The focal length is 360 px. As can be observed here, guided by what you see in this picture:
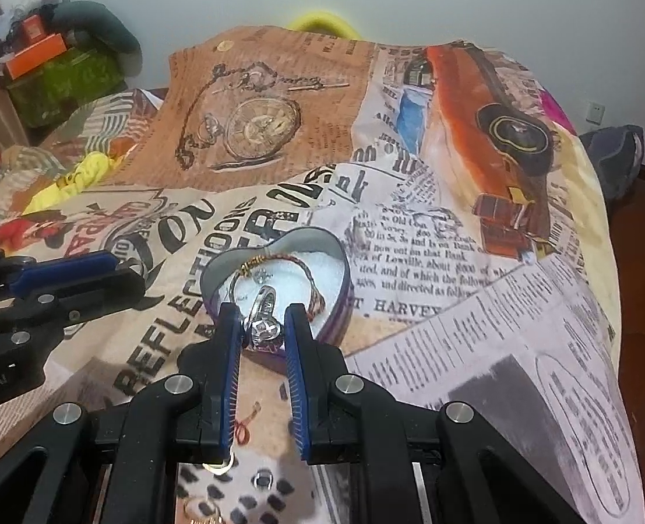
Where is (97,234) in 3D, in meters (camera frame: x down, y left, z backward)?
(-0.025, 0.229, -0.316)

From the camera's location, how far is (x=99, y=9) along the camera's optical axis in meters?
1.07

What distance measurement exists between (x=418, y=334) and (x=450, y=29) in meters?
1.31

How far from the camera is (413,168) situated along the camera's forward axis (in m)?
0.41

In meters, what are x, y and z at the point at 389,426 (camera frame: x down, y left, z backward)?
(0.035, -0.015, -0.070)

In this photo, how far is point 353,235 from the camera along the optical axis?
0.965 ft

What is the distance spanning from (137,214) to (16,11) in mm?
1635

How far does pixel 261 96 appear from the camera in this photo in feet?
1.83

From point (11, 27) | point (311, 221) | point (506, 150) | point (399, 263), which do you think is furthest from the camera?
point (11, 27)

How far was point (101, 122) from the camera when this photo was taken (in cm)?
90.3

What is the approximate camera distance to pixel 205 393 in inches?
3.18

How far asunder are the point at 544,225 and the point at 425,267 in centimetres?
28.3

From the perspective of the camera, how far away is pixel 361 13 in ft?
3.68

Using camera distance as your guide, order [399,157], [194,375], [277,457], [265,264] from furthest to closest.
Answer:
[399,157], [265,264], [277,457], [194,375]

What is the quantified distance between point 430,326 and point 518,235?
13.8 cm

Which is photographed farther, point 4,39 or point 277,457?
point 4,39

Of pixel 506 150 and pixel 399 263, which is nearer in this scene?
pixel 399 263

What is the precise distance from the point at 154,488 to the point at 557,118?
72.5cm

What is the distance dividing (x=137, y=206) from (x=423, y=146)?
0.42m

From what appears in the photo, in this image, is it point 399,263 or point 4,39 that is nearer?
point 399,263

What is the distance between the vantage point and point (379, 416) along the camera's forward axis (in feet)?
0.24

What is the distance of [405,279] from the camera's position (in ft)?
0.88

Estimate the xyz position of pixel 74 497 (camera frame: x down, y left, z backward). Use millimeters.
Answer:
(48, 44, -46)
